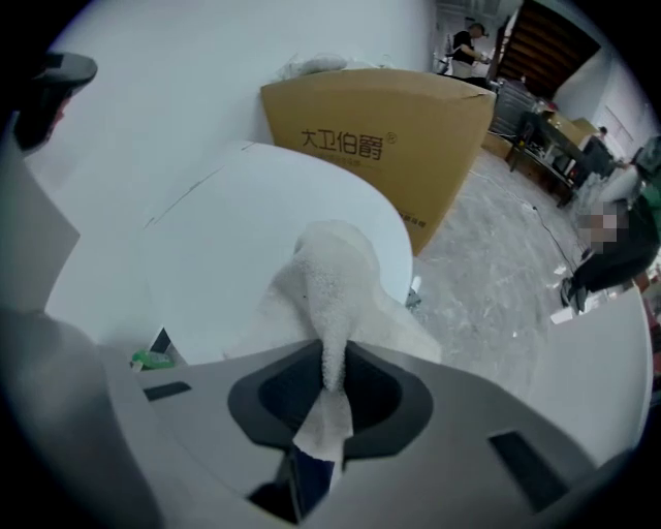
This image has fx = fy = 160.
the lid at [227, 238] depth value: 197 mm
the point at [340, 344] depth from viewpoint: 100 mm
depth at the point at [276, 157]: 298 mm
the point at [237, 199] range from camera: 237 mm
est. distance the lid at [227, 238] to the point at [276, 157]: 227 mm
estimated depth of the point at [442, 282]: 625 mm
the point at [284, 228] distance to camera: 197 mm
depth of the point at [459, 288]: 603 mm
